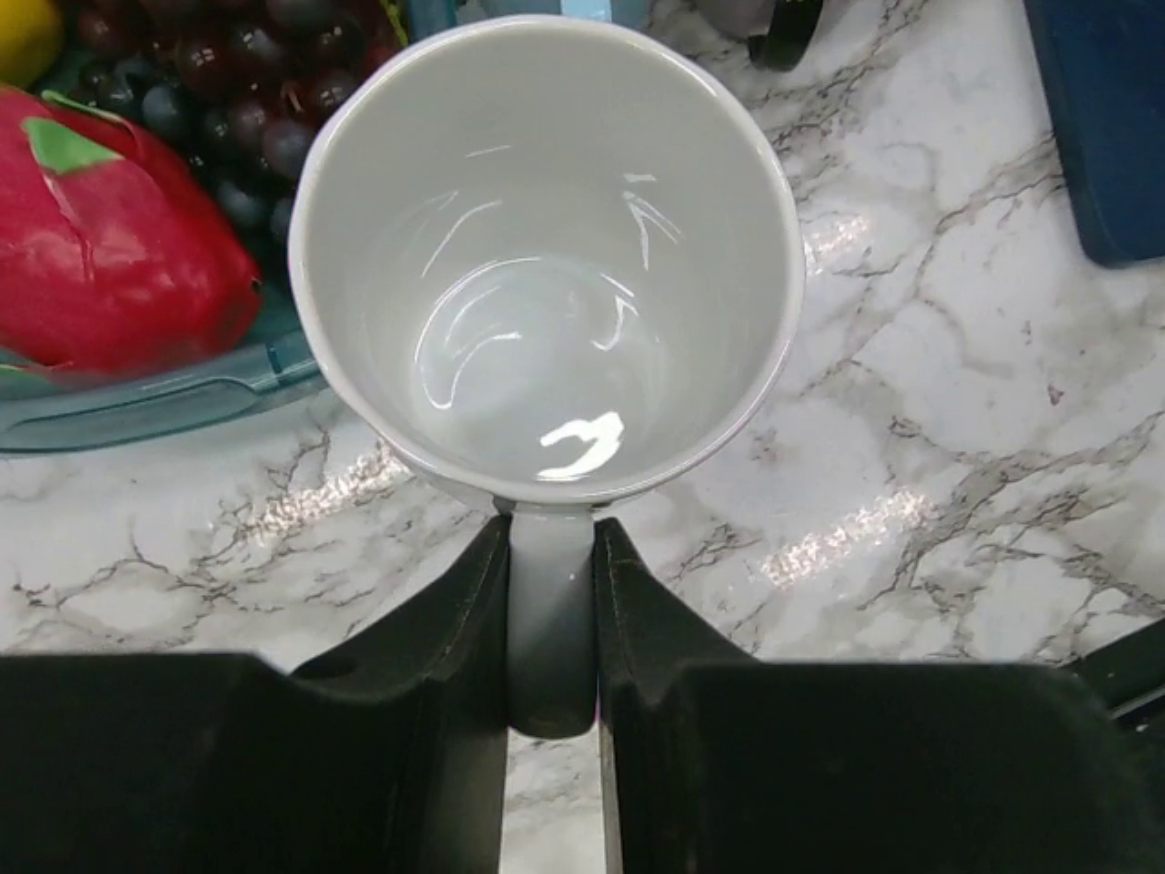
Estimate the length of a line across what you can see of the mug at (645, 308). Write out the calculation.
Real size ≈ 7.9 cm
Endpoints: (391, 446), (798, 226)
Size in the image = √((798 - 391)² + (446 - 226)²) = 463 px
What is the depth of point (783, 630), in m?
0.306
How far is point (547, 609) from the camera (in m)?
0.126
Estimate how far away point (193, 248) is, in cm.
23.2
